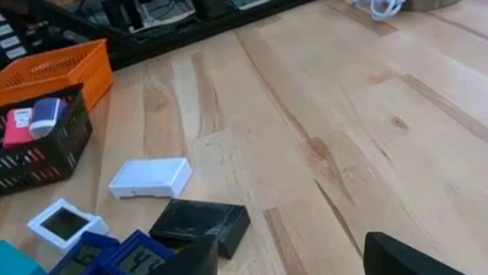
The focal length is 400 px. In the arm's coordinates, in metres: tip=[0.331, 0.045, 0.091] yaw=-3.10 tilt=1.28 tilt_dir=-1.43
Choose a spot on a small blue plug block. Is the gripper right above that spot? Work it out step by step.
Small blue plug block: pixel (6, 274)
Spot straight below the gripper: below the picture
Gap right in the picture ≈ -0.222 m
Gap up in the picture ≈ 0.106 m
Picture right, in the arm's axes = (cos(yaw), sin(yaw)) = (cos(-3.10), sin(-3.10)) = (-0.999, -0.042)
Picture up, in the arm's axes = (-sin(yaw), cos(yaw)) = (0.042, -0.999)
Move = gap right * picture right + gap up * picture up = -0.222 * (-0.999, -0.042) + 0.106 * (0.042, -0.999) = (0.226, -0.097) m
Goal = tip + move = (0.331, 0.045) + (0.226, -0.097) = (0.557, -0.052) m
Length of the move = sqrt(0.226^2 + (-0.097)^2) = 0.246 m
Lined up (within 0.02 m)? 0.246 >= 0.02, so no
